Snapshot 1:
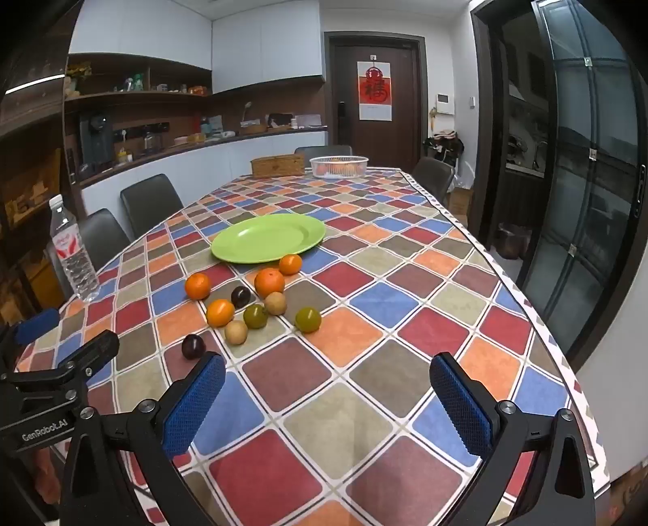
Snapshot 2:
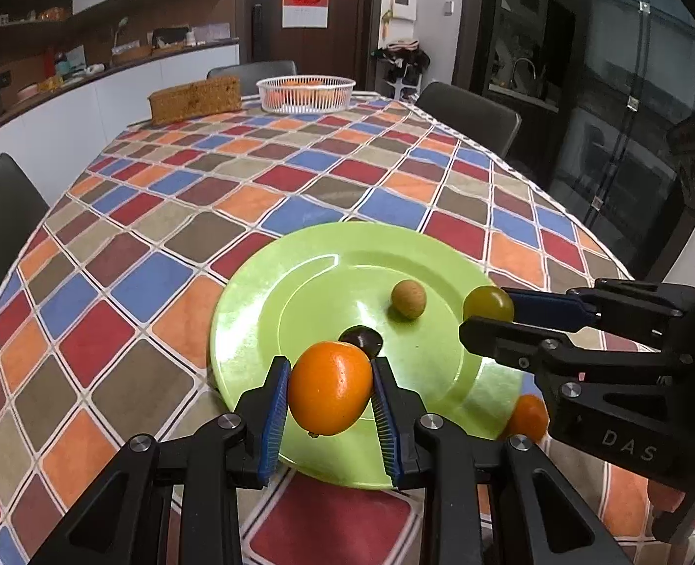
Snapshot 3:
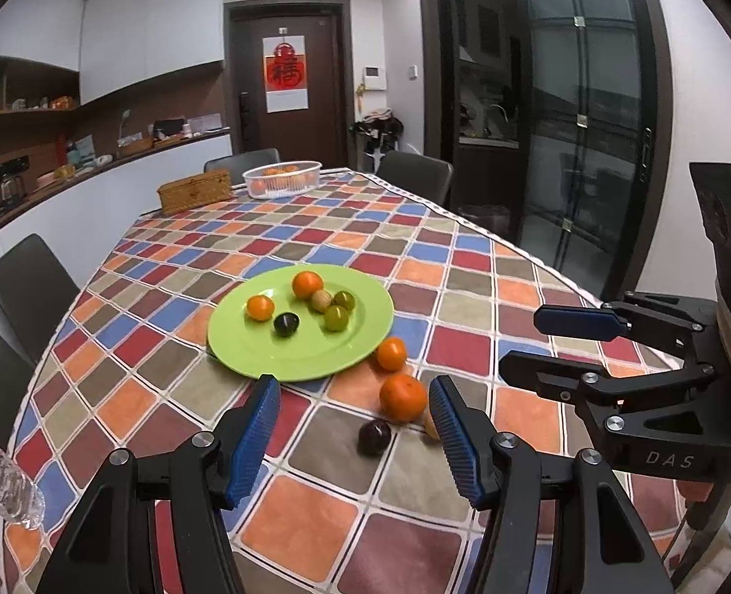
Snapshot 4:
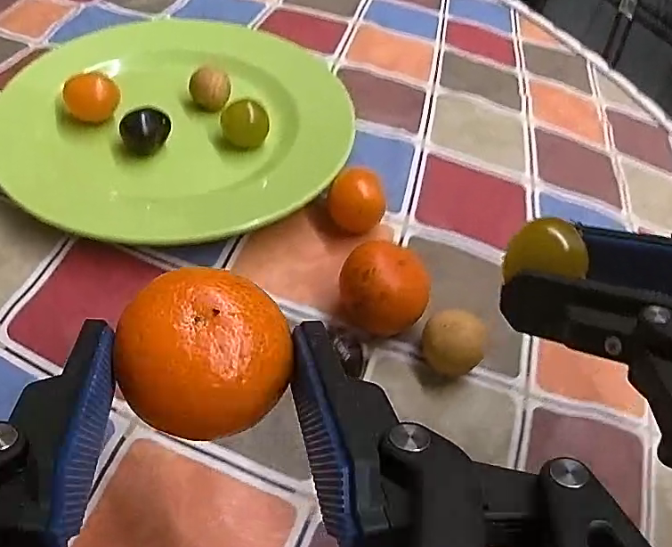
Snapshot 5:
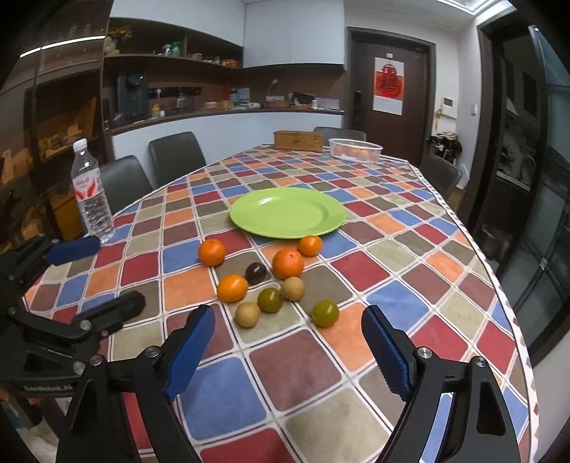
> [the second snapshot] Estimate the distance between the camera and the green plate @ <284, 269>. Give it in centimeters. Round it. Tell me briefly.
The green plate @ <284, 269> sits 23 centimetres from the camera.
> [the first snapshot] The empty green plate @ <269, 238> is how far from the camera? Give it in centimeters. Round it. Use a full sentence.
The camera is separated from the empty green plate @ <269, 238> by 48 centimetres.
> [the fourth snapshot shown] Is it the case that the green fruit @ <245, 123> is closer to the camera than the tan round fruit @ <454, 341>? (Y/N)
N
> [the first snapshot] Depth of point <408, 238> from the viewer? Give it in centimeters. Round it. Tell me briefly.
Point <408, 238> is at a depth of 47 centimetres.
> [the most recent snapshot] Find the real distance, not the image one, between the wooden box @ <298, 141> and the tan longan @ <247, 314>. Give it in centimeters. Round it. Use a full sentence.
The Euclidean distance from the wooden box @ <298, 141> to the tan longan @ <247, 314> measures 102 centimetres.
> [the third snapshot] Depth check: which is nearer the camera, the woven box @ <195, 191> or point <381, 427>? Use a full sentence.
Looking at the woven box @ <195, 191> and point <381, 427>, the camera sits closer to point <381, 427>.
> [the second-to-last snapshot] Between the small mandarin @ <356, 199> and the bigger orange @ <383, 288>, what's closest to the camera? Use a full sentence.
From the camera's viewpoint, the closer of the small mandarin @ <356, 199> and the bigger orange @ <383, 288> is the bigger orange.
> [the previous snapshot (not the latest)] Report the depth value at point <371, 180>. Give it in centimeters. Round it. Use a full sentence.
Relative to the camera, point <371, 180> sits at a depth of 27 centimetres.
